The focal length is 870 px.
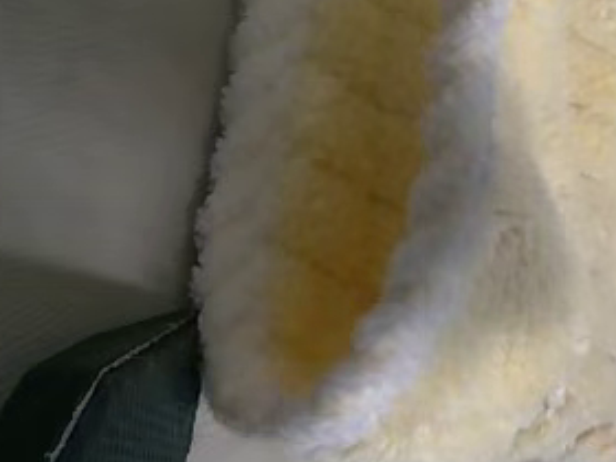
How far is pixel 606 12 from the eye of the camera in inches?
5.92

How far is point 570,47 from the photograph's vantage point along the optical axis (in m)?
0.14

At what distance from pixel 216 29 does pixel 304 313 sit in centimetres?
3.3

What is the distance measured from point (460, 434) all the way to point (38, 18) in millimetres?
63

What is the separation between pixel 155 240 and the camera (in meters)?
0.09

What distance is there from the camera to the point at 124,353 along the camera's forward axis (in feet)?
0.28

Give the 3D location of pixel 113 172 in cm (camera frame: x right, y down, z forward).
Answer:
(-1.9, -0.6, 8.9)

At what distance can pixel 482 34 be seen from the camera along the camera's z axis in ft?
0.30

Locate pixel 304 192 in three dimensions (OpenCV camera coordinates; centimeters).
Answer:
(0.0, -0.4, 9.3)

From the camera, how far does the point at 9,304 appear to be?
8.2cm

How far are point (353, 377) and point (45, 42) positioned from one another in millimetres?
42

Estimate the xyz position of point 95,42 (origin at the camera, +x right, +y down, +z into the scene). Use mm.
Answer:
(-20, -18, 87)

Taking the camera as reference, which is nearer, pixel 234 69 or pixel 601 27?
pixel 234 69

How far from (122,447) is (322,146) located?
3.7cm

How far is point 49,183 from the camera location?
0.08 m

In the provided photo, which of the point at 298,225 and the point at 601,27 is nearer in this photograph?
the point at 298,225

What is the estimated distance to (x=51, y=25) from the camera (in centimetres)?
8.4

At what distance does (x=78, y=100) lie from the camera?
0.283 ft

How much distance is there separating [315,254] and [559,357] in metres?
0.04
